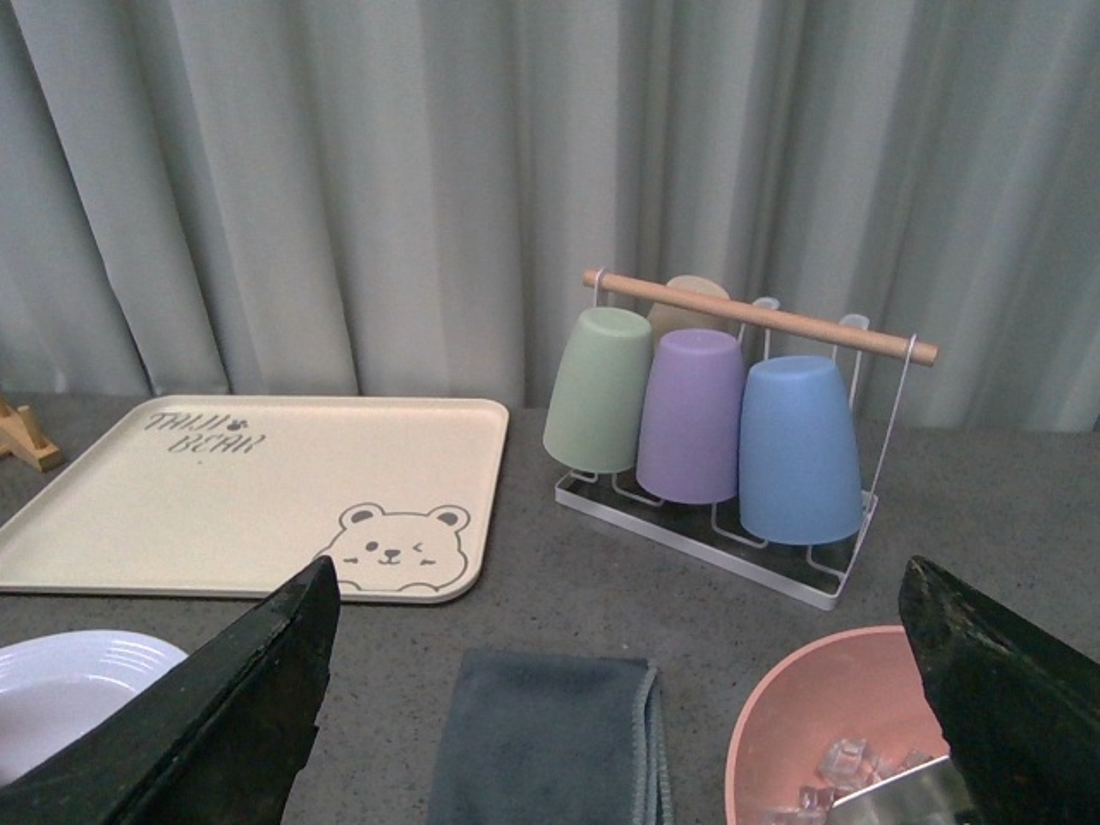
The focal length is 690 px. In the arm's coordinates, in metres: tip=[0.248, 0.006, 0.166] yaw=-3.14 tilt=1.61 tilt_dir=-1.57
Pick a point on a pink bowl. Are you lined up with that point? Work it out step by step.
Pink bowl: pixel (849, 683)
Spot straight below the gripper: below the picture
Gap right in the picture ≈ 0.130 m
Gap up in the picture ≈ 0.153 m
Picture right, in the arm's axes = (cos(yaw), sin(yaw)) = (cos(-3.14), sin(-3.14)) = (-1.000, -0.002)
Picture up, in the arm's axes = (-sin(yaw), cos(yaw)) = (0.002, -1.000)
Move = gap right × picture right + gap up × picture up = 0.130 × (-1.000, -0.002) + 0.153 × (0.002, -1.000) = (-0.130, -0.153) m
New position = tip + move = (0.248, 0.006) + (-0.130, -0.153) = (0.118, -0.147) m
Distance to move = √((-0.130)² + (-0.153)²) = 0.201 m
Lined up (within 0.02 m)? 0.201 ≥ 0.02, so no
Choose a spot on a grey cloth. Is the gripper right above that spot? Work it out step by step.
Grey cloth: pixel (552, 738)
Spot straight below the gripper: below the picture
Gap right in the picture ≈ -0.015 m
Gap up in the picture ≈ 0.171 m
Picture right, in the arm's axes = (cos(yaw), sin(yaw)) = (cos(-3.14), sin(-3.14)) = (-1.000, -0.002)
Picture up, in the arm's axes = (-sin(yaw), cos(yaw)) = (0.002, -1.000)
Move = gap right × picture right + gap up × picture up = -0.015 × (-1.000, -0.002) + 0.171 × (0.002, -1.000) = (0.015, -0.171) m
New position = tip + move = (0.248, 0.006) + (0.015, -0.171) = (0.263, -0.165) m
Distance to move = √(0.015² + (-0.171)²) = 0.172 m
Lined up (within 0.02 m)? 0.172 ≥ 0.02, so no
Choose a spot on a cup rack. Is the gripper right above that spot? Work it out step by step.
Cup rack: pixel (808, 574)
Spot straight below the gripper: below the picture
Gap right in the picture ≈ 0.167 m
Gap up in the picture ≈ 0.299 m
Picture right, in the arm's axes = (cos(yaw), sin(yaw)) = (cos(-3.14), sin(-3.14)) = (-1.000, -0.002)
Picture up, in the arm's axes = (-sin(yaw), cos(yaw)) = (0.002, -1.000)
Move = gap right × picture right + gap up × picture up = 0.167 × (-1.000, -0.002) + 0.299 × (0.002, -1.000) = (-0.166, -0.299) m
New position = tip + move = (0.248, 0.006) + (-0.166, -0.299) = (0.082, -0.293) m
Distance to move = √((-0.166)² + (-0.299)²) = 0.342 m
Lined up (within 0.02 m)? 0.342 ≥ 0.02, so no
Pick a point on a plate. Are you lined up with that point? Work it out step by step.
Plate: pixel (66, 679)
Spot straight below the gripper: below the picture
Gap right in the picture ≈ -0.293 m
Gap up in the picture ≈ 0.193 m
Picture right, in the arm's axes = (cos(yaw), sin(yaw)) = (cos(-3.14), sin(-3.14)) = (-1.000, -0.002)
Picture up, in the arm's axes = (-sin(yaw), cos(yaw)) = (0.002, -1.000)
Move = gap right × picture right + gap up × picture up = -0.293 × (-1.000, -0.002) + 0.193 × (0.002, -1.000) = (0.293, -0.192) m
New position = tip + move = (0.248, 0.006) + (0.293, -0.192) = (0.541, -0.186) m
Distance to move = √(0.293² + (-0.192)²) = 0.350 m
Lined up (within 0.02 m)? 0.350 ≥ 0.02, so no
